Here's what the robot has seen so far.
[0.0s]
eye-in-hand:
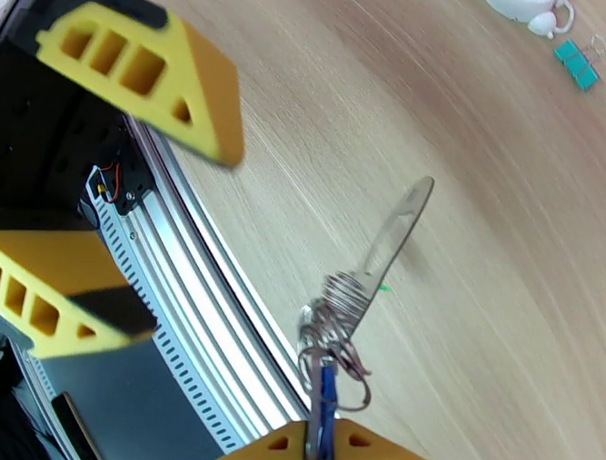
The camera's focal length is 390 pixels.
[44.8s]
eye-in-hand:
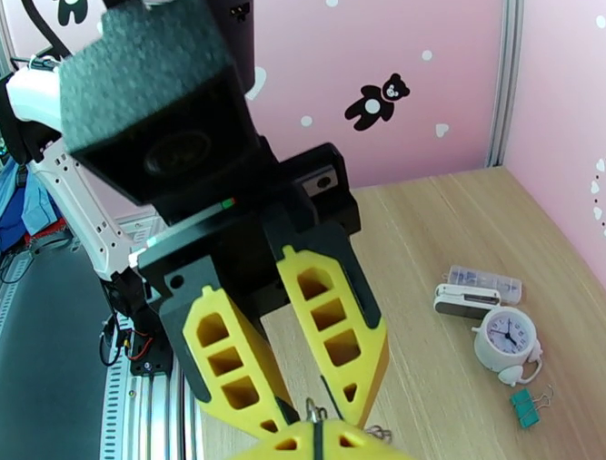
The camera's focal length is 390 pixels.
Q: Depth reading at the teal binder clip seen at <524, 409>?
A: Around 38.6 cm
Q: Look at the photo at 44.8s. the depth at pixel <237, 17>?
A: Around 13.9 cm
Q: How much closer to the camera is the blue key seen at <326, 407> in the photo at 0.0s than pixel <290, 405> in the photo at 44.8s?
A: 4.8 cm
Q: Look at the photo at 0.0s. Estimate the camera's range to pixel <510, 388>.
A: Around 31.3 cm
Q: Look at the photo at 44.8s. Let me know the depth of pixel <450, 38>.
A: Around 66.8 cm
